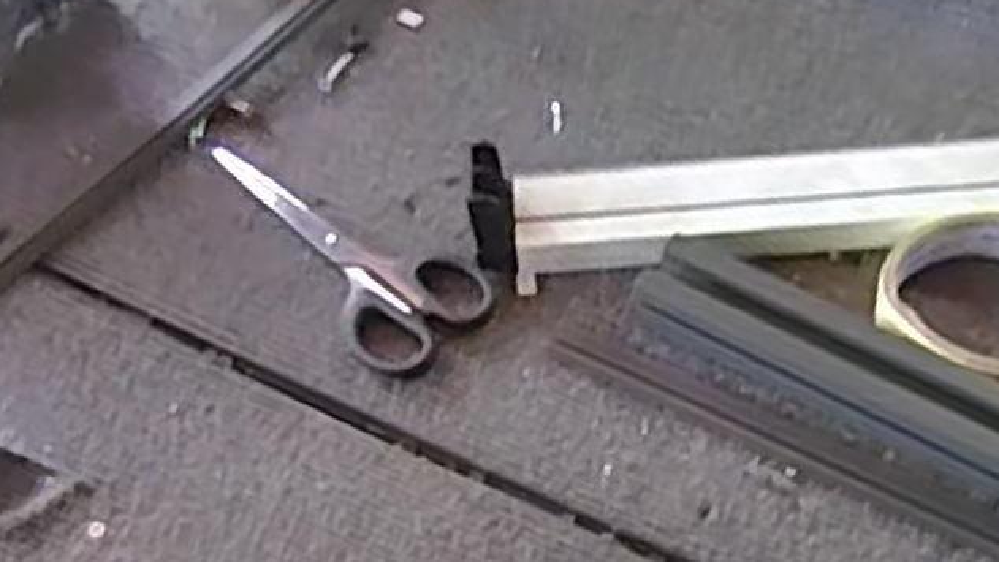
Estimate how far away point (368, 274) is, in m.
0.574
